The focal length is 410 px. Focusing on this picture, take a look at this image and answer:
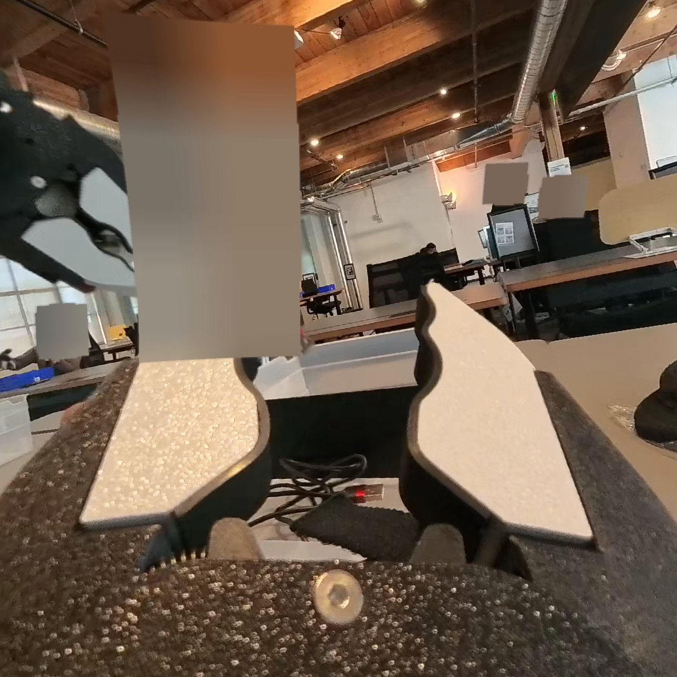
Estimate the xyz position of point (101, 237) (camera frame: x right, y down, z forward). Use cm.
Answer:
(-16.1, -7.1, 27.2)

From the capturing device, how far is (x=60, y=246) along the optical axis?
0.249 metres

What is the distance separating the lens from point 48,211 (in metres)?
0.246

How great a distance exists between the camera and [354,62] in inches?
167.95

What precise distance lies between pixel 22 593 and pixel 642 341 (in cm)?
69.2

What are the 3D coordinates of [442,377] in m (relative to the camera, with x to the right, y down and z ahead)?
(0.023, 0.008, 0.091)

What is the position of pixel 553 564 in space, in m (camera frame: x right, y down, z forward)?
(0.030, 0.031, 0.061)

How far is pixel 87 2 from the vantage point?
247.0cm

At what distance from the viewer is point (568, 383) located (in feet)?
1.563

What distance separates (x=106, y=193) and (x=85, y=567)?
26.1cm

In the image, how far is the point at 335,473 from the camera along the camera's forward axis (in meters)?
0.338

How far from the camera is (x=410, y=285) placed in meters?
2.985

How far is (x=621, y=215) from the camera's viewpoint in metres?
1.615

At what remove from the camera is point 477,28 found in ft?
12.797
